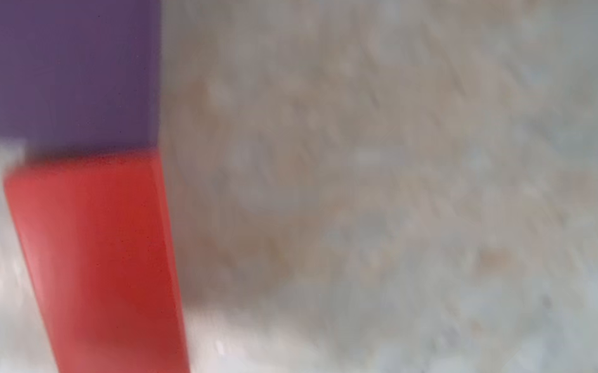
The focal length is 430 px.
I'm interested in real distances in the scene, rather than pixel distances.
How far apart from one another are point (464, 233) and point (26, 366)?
0.116 metres

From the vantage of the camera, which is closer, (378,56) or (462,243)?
(378,56)

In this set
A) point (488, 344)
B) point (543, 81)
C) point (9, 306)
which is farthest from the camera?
point (488, 344)

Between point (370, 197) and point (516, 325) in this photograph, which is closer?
point (370, 197)

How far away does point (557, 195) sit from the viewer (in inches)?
4.80

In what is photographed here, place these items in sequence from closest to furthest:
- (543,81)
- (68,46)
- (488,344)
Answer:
(68,46)
(543,81)
(488,344)

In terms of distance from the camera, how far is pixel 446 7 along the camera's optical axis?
0.100 m

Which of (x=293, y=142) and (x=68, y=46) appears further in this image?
(x=293, y=142)

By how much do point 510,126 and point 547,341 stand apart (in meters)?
0.061

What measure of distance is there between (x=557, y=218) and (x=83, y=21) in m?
0.116

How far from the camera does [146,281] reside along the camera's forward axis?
79 mm

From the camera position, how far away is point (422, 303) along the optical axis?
0.122 meters

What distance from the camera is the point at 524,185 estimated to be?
0.389ft

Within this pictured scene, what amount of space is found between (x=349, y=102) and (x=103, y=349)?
7.2 centimetres

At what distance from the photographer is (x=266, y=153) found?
0.098 metres

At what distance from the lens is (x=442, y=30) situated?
10.1cm

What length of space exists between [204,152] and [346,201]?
1.39 inches

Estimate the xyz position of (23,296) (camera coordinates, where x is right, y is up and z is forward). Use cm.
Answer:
(-6.7, -2.5, 9.0)

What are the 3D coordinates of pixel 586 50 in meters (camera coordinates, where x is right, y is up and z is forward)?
(0.056, 0.025, 0.111)

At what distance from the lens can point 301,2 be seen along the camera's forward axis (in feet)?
0.299

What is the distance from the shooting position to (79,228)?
72 millimetres

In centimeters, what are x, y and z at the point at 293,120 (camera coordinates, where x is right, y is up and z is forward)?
(-0.2, 1.3, 9.8)

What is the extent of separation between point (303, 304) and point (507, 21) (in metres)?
0.071
